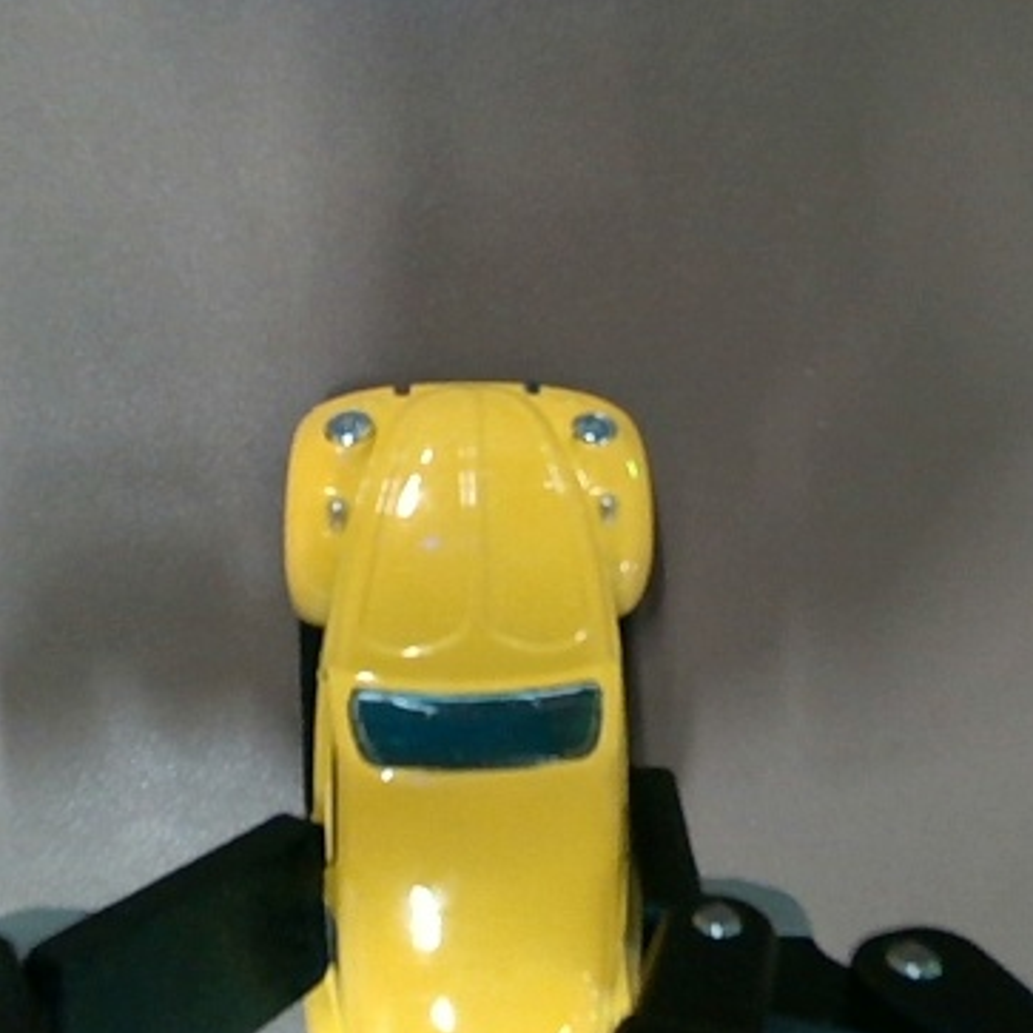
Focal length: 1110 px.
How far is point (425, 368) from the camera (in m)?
0.156
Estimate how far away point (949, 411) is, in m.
0.166
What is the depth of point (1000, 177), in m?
0.161
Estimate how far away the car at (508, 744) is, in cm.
13.9
